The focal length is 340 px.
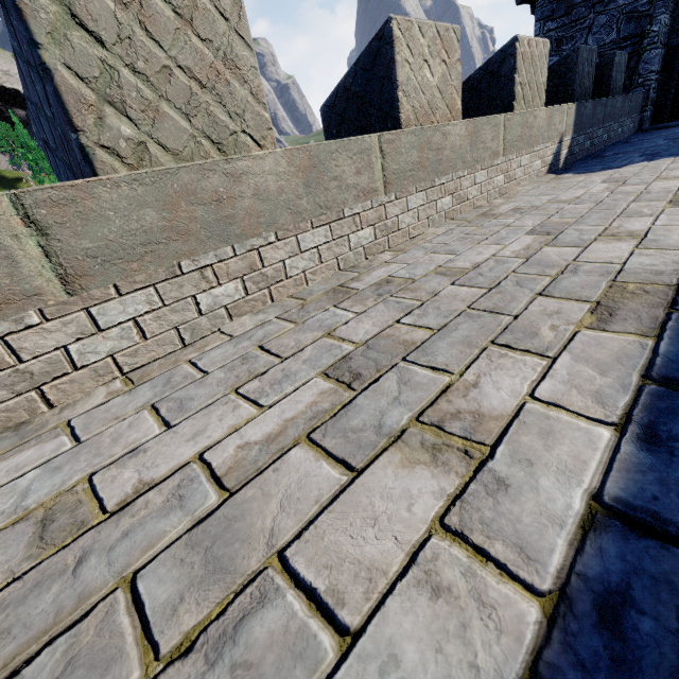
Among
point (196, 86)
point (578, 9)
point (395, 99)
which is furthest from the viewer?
point (578, 9)

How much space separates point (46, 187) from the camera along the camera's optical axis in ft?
5.44

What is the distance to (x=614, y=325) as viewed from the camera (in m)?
1.62

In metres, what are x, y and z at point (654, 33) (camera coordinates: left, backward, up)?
(-8.96, -9.67, 8.72)

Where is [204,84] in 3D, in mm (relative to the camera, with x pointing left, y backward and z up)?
(905, -2271, 1707)

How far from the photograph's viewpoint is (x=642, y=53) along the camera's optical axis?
998 centimetres

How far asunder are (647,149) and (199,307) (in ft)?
30.3

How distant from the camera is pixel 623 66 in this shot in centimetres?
901

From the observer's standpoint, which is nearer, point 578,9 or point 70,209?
point 70,209

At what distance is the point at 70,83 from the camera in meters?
1.83

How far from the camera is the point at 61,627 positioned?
2.80 feet

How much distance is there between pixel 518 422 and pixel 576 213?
10.7 feet

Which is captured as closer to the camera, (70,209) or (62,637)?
(62,637)

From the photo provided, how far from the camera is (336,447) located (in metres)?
1.23

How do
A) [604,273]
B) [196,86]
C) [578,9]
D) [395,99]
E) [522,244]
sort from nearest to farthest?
[604,273] < [196,86] < [522,244] < [395,99] < [578,9]

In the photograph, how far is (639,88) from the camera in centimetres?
1033

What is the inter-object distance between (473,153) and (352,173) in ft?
7.32

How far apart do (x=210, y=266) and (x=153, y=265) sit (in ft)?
1.17

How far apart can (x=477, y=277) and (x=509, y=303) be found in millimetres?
519

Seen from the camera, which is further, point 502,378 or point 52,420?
point 52,420

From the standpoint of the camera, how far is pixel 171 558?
96cm

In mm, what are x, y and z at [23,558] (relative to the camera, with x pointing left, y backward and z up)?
(1000, -1075, -694)

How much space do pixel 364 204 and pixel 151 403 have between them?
8.04 feet
